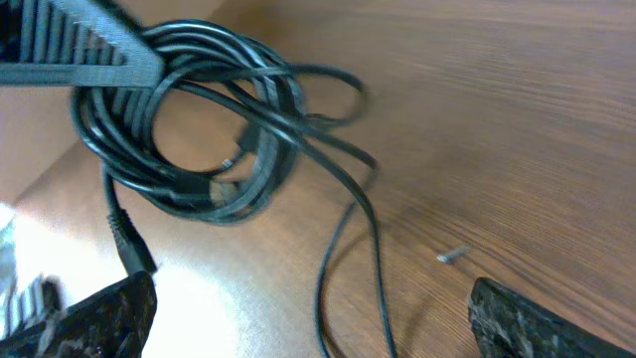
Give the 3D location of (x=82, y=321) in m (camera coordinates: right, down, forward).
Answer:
(-0.048, 0.030, 0.067)

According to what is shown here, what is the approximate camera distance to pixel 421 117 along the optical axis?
0.33m

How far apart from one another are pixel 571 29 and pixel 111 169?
41.0cm

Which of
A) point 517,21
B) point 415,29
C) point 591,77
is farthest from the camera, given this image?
point 415,29

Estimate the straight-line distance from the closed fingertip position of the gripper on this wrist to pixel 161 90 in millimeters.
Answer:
123

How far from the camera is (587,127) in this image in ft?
0.83

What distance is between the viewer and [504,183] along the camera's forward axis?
0.850 feet

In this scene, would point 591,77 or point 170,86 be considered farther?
point 591,77

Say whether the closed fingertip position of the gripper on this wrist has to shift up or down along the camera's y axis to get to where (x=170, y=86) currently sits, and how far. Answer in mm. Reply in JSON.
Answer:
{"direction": "up", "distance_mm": 80}

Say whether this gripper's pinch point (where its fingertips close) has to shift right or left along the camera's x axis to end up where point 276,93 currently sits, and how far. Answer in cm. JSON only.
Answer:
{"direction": "left", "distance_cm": 1.8}

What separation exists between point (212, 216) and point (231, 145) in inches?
11.84

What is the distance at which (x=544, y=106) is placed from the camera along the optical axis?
280 mm

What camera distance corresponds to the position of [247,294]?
30.7cm

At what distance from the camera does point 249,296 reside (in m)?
0.30

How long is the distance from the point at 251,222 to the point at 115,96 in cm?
22.1

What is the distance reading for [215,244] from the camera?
0.36m

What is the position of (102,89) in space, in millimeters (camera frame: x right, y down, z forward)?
(-102, -42, 153)

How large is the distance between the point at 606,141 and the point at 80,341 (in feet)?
1.08

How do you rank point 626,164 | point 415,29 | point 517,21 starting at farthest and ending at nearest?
1. point 415,29
2. point 517,21
3. point 626,164

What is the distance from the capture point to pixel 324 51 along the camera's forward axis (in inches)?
19.10

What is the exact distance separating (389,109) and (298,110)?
0.736 ft

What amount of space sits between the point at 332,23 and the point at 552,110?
0.36m

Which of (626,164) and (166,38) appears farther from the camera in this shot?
(626,164)

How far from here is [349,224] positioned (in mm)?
301

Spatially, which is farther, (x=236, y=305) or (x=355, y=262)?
(x=236, y=305)

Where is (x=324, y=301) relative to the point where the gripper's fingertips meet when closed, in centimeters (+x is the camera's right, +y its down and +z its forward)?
(0.8, 7.0, 17.6)

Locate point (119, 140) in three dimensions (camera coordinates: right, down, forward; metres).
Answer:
(-0.097, -0.018, 0.158)
